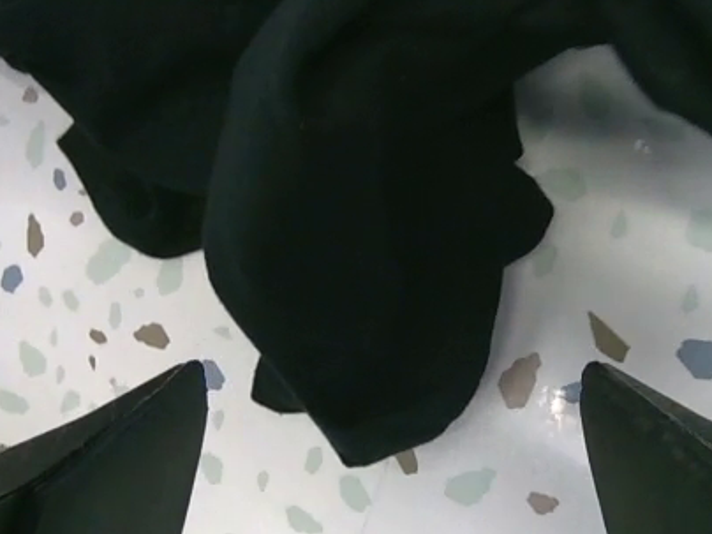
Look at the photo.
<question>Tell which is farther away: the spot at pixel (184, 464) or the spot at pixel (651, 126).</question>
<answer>the spot at pixel (651, 126)</answer>
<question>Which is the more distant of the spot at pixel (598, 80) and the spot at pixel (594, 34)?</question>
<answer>the spot at pixel (598, 80)</answer>
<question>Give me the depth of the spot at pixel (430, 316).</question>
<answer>21.2 centimeters</answer>
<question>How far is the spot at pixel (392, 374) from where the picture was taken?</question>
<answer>20.9 centimeters</answer>
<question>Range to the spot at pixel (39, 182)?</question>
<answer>32.8 centimeters</answer>
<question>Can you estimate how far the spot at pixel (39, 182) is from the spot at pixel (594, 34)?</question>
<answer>25.5 centimeters</answer>
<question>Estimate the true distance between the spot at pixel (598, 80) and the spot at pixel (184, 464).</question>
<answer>16.8 centimeters</answer>
